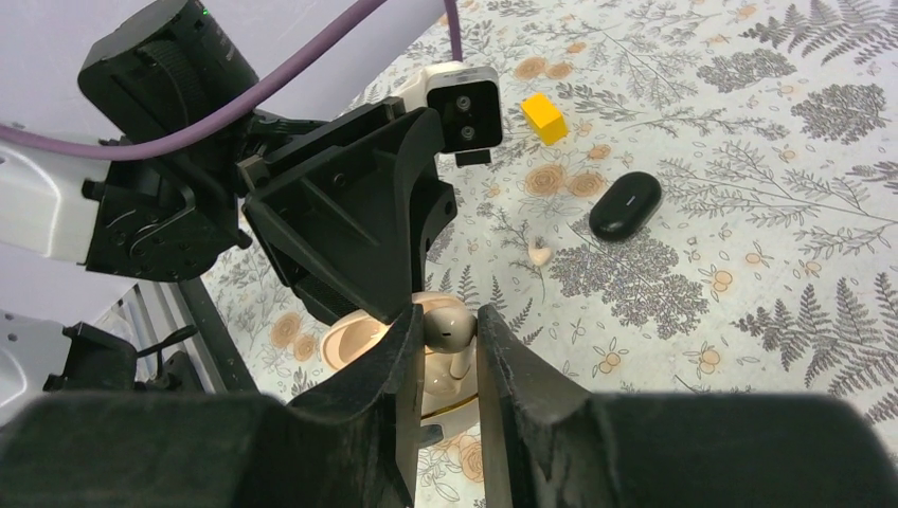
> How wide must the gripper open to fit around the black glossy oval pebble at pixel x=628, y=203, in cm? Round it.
4
